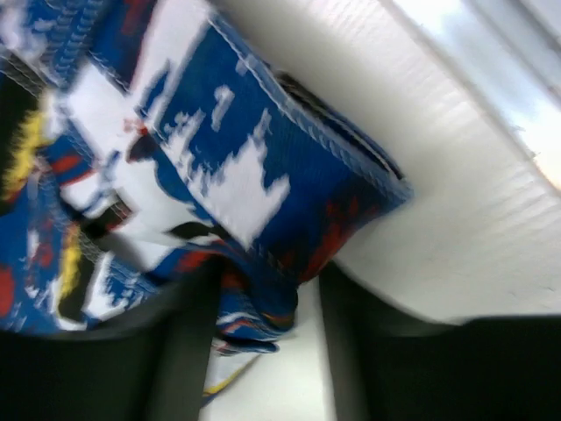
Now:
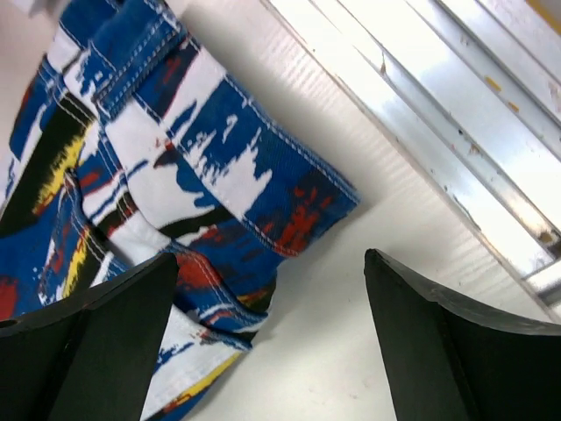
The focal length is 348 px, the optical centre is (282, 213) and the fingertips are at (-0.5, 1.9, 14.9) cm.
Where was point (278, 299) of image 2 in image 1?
[301, 305]
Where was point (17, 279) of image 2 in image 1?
[11, 267]
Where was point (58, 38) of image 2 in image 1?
out of view
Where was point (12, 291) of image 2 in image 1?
[9, 280]
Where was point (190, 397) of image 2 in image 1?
[210, 394]
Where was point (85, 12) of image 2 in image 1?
out of view
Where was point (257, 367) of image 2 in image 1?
[277, 362]
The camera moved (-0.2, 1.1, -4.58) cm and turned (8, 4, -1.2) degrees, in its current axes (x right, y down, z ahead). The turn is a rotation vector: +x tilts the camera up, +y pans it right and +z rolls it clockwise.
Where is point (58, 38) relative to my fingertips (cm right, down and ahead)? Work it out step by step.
Match in image 1: out of view, so can't triangulate
Depth by eye ~ 20.9 cm
Right of the camera ~ -13.7 cm
Down from the camera ~ -10.7 cm
From the fingertips = (right, down, depth) - fingertips = (-13.7, -10.7, 20.9) - (-0.5, 1.9, 14.9) = (-13.2, -12.6, 6.0) cm
If I closed now, would that point be between the fingertips? no
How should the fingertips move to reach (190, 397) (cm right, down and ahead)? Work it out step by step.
Match in image 1: (210, 394)
Lens distortion: small
With the camera's turn undone = (210, 394) rotated by (-8, -4, 1.2) degrees = (172, 463)
Disparity in y = 463 - 397 = 66 px
Pixels from centre = 463 - 213 = 250 px
Depth = (focal length * move down - pixels from centre * move ahead) / disparity = (348 * 1.1 - 250 * (-4.58)) / 66 = (382.8 - (-1145)) / 66 = 1527.8 / 66 = 23.1 cm
Right of the camera ~ -6.1 cm
Down from the camera ~ 12.5 cm
From the fingertips = (right, down, depth) - fingertips = (-6.1, 12.5, 23.1) - (-0.5, 1.9, 14.9) = (-5.6, 10.6, 8.2) cm
If I closed now, would that point be between the fingertips? no
